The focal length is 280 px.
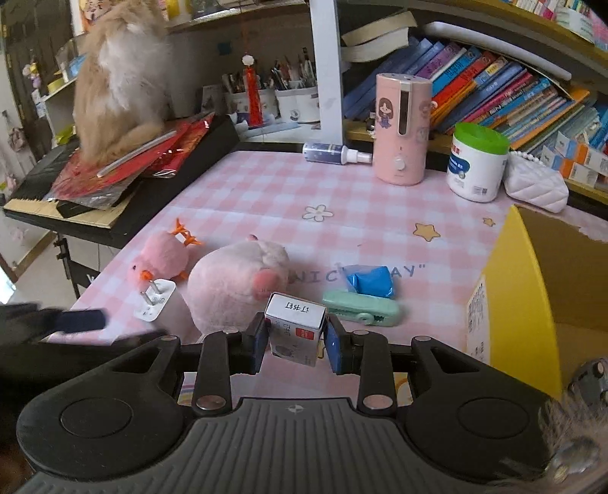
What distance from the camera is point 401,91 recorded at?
0.315 m

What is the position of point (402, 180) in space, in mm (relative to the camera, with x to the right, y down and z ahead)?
(167, -110, 405)

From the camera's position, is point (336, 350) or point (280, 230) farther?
point (280, 230)

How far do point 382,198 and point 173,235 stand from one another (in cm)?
28.3

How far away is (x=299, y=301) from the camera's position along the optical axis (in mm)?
132

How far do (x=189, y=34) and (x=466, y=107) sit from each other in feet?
2.292

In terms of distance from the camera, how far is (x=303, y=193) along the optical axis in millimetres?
416

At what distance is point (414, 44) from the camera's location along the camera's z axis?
0.387 m

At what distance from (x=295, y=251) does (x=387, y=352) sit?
9.74 inches

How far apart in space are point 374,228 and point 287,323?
0.248m

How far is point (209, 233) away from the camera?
0.366m

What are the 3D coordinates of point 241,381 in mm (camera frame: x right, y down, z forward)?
(-42, 106, 215)

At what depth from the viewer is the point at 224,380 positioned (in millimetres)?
66

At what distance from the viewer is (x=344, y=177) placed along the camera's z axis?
44.3 centimetres

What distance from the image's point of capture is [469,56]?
0.352 metres

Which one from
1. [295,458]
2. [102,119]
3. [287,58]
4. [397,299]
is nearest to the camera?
[295,458]

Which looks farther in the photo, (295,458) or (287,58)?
(287,58)

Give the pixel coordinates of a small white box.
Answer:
(295, 329)
